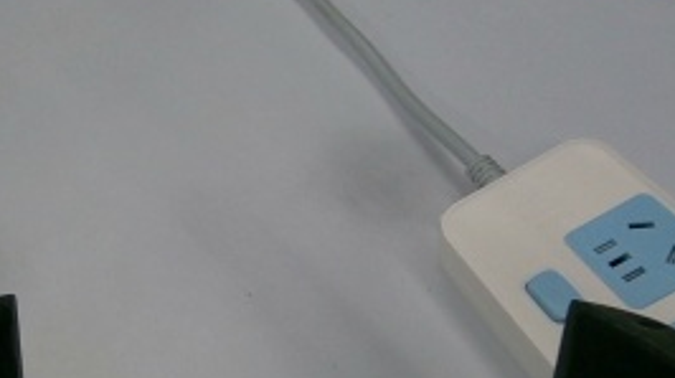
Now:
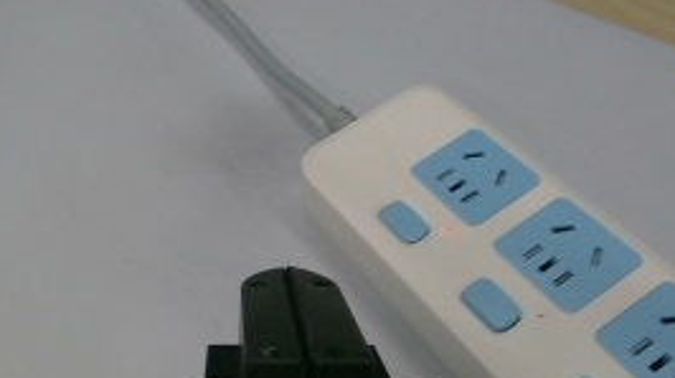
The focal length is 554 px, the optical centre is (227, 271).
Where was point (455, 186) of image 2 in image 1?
[616, 260]
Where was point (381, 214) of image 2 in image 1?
[529, 285]
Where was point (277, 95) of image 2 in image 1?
[413, 132]
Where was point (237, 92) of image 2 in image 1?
[370, 128]
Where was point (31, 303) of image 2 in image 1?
[159, 334]
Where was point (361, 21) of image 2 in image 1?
[511, 52]
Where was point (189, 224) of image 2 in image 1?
[315, 268]
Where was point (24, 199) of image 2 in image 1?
[154, 228]
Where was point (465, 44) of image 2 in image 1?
[634, 81]
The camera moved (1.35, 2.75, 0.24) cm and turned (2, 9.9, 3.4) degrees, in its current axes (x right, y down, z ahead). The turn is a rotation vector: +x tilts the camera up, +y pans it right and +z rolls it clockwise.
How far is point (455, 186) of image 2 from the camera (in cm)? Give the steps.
Match in image 1: (616, 260)
Lens distortion: small
Corrected for the turn = (616, 260) rotated by (-2, -9.9, -3.4) degrees = (487, 261)
Disparity in y = 261 - 186 = 75 px
Pixels from centre = 261 - 271 = -10 px
Depth = (focal length * move down - pixels from centre * move ahead) / disparity = (554 * 2.75 - (-10) * 0.24) / 75 = (1523.5 - (-2.4)) / 75 = 1525.9 / 75 = 20.3 cm
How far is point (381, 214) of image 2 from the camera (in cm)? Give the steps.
Match in image 1: (529, 285)
Lens distortion: small
Corrected for the turn = (529, 285) rotated by (-2, -9.9, -3.4) degrees = (416, 289)
Disparity in y = 289 - 214 = 75 px
Pixels from centre = 289 - 271 = 18 px
Depth = (focal length * move down - pixels from centre * move ahead) / disparity = (554 * 2.75 - 18 * 0.24) / 75 = (1523.5 - 4.32) / 75 = 1519.18 / 75 = 20.3 cm
